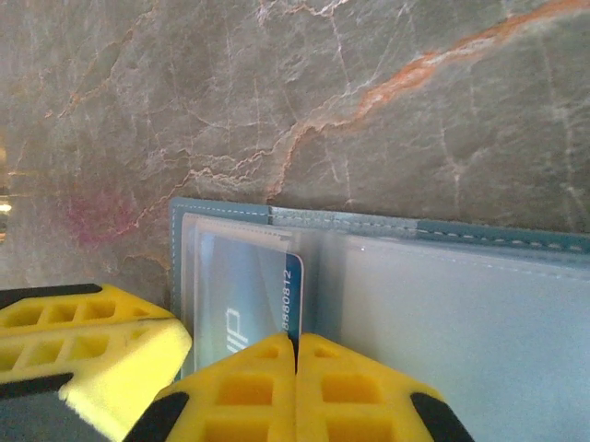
<question>Reading the image from its right edge, does the wallet at (476, 310) come later than the blue VIP card at (249, 292)?</question>
<answer>no</answer>
<question>Would nudging the blue VIP card at (249, 292) leftward in the camera's view give it more room from the wallet at (476, 310)?</question>
<answer>yes</answer>
